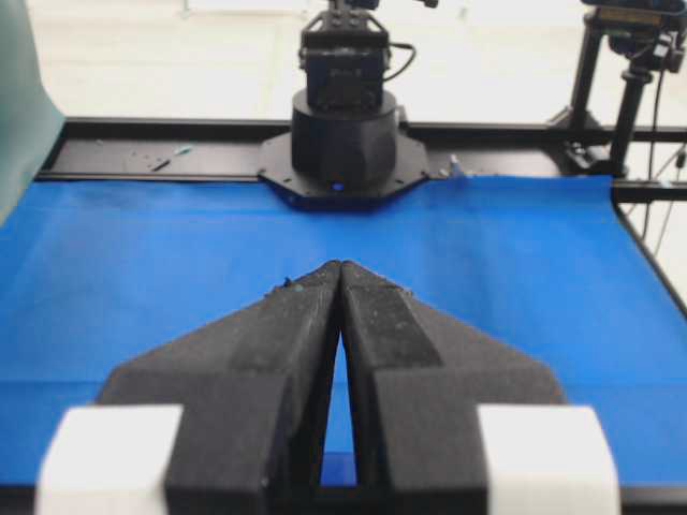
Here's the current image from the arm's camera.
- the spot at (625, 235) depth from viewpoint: 69cm.
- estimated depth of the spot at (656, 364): 53cm.
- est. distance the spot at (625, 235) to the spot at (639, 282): 8cm.
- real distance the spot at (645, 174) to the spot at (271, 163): 45cm.
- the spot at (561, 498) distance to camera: 7cm.
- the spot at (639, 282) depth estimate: 62cm.
